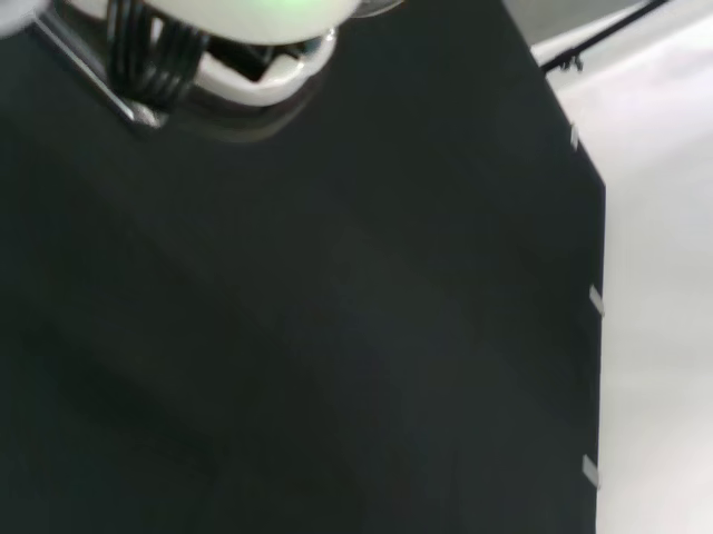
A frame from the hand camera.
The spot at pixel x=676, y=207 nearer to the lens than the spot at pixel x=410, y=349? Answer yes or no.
no
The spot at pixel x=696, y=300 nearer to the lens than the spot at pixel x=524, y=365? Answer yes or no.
no
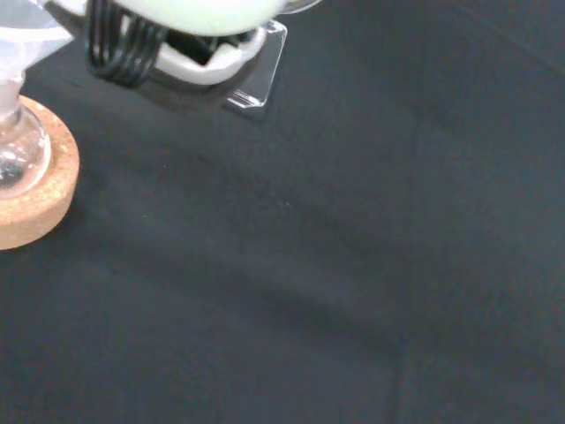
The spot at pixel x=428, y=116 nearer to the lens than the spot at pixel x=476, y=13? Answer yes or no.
yes
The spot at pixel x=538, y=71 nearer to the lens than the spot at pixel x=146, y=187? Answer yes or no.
no
